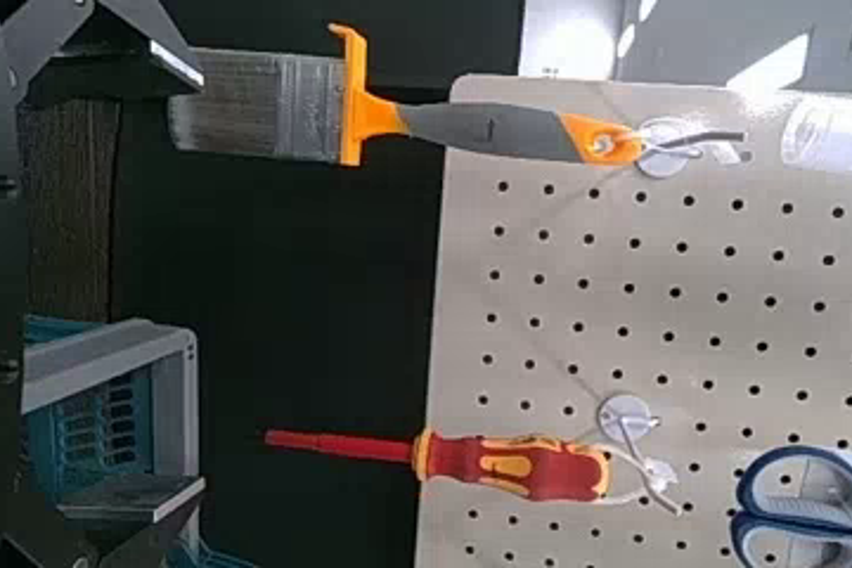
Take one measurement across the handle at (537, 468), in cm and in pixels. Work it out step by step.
True size ≈ 10.0 cm
Opposite edges: (412, 463), (609, 471)
Size in the image = √((609 - 412)² + (471 - 463)²) = 197 px
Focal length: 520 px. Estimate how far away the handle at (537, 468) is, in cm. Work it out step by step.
Depth = focal length × true size / size in the image = 520 × 10.0 / 197 = 26.4 cm
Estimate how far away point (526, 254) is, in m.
0.337
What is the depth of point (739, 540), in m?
0.254
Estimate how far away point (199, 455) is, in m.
0.411
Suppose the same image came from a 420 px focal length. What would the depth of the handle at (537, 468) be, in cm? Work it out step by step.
Depth = focal length × true size / size in the image = 420 × 10.0 / 197 = 21.3 cm
